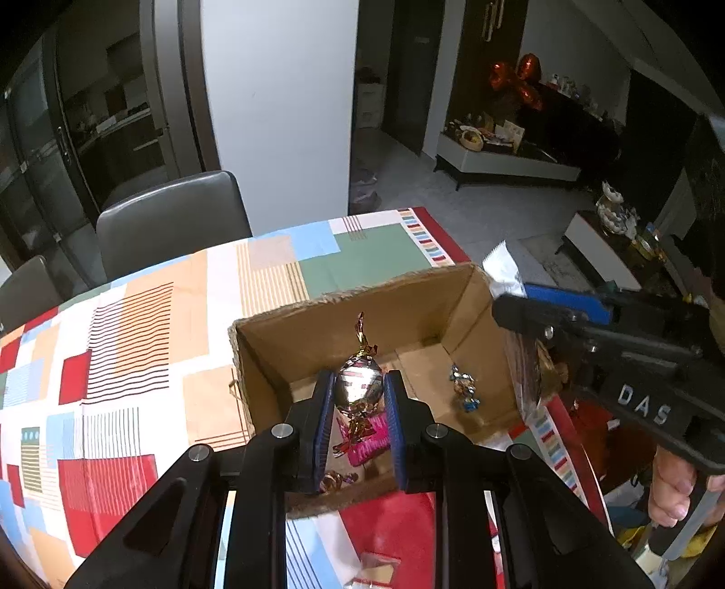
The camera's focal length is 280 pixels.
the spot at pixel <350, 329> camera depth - 26.5 centimeters
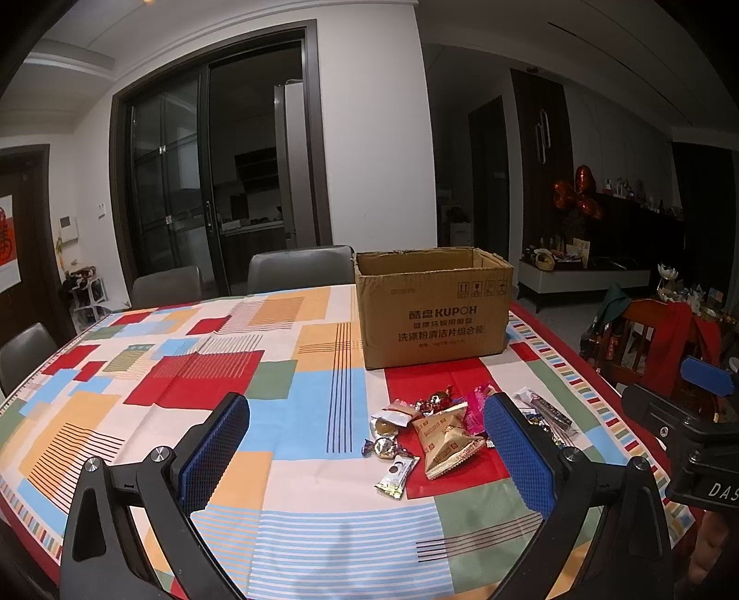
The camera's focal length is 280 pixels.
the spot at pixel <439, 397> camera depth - 33.6 centimeters
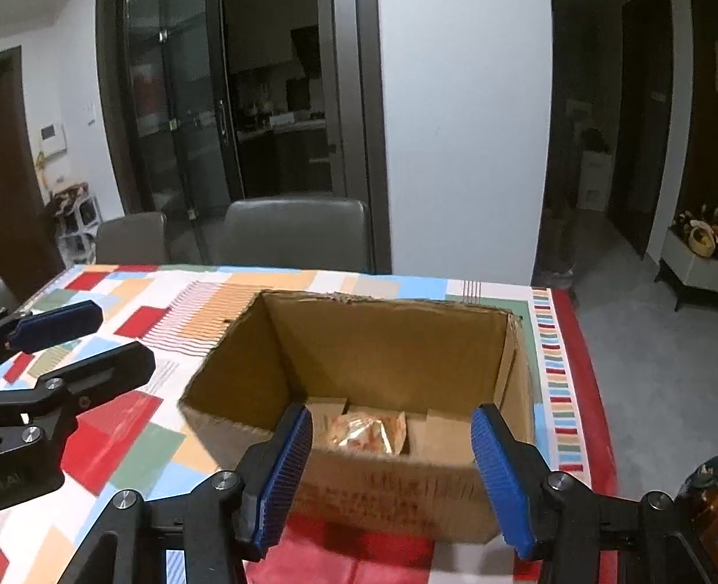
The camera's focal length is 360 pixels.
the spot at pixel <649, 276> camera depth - 185.8 centimeters
